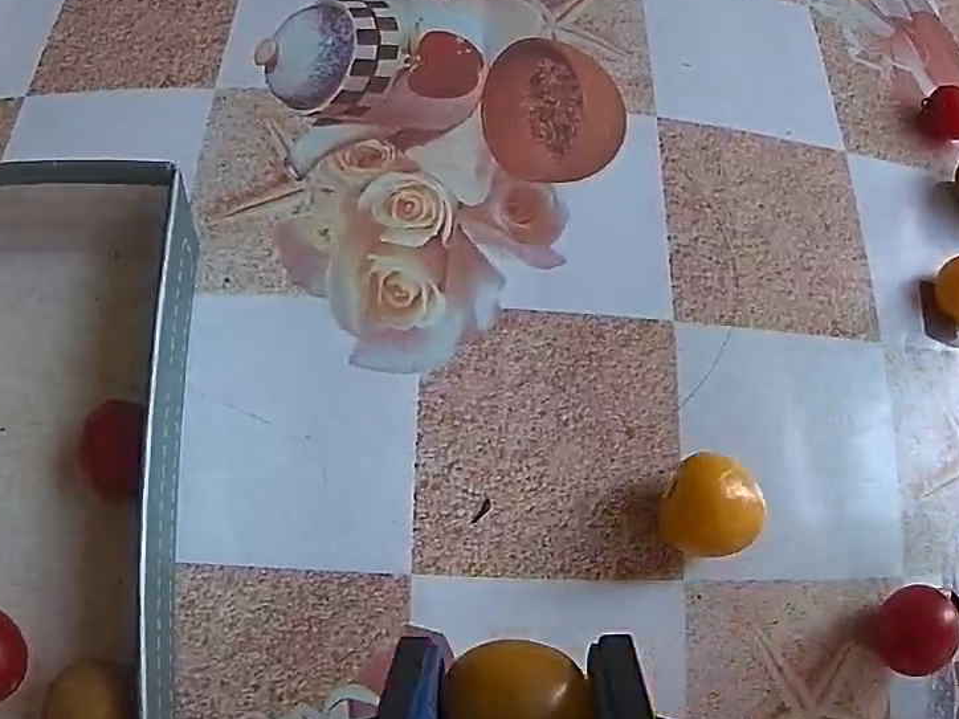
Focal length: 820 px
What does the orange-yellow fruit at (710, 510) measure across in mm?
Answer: 24
